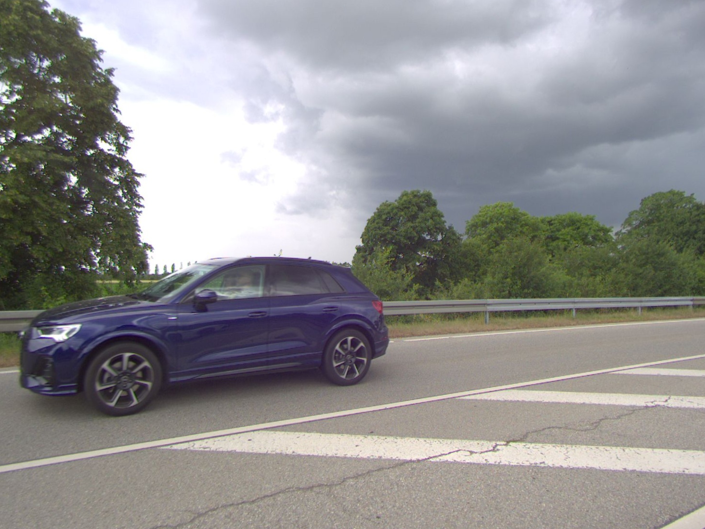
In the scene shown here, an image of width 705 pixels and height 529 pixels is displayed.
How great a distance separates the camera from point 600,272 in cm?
2025

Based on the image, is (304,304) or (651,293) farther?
(651,293)

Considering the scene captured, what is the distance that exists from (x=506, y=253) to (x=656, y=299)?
634cm

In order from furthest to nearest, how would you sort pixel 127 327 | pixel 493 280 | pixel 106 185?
pixel 493 280 → pixel 106 185 → pixel 127 327

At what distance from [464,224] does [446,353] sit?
4365 cm

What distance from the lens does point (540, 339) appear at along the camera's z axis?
10.2m

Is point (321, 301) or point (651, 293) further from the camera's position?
point (651, 293)

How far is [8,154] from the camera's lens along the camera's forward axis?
972cm

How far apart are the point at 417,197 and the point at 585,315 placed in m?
28.1

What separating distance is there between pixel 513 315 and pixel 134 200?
1188 cm

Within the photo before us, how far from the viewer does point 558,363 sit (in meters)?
7.67

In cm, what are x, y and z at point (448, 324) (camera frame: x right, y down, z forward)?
(232, 141, 1170)

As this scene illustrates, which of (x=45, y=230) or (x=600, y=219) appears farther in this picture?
(x=600, y=219)

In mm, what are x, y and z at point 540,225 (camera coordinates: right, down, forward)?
(21647, -4368, 55931)

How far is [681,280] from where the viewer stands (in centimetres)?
2239

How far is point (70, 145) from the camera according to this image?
12.8 meters

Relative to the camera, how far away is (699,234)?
51.8 metres

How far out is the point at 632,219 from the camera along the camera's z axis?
70890 mm

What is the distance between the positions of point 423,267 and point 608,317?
27.8 m

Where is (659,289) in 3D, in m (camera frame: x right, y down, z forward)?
(13.93, 1.11, 22.18)

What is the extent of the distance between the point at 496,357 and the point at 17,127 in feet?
37.5

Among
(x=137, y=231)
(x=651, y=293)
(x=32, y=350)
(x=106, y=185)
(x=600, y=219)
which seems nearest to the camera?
(x=32, y=350)

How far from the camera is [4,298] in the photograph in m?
10.6
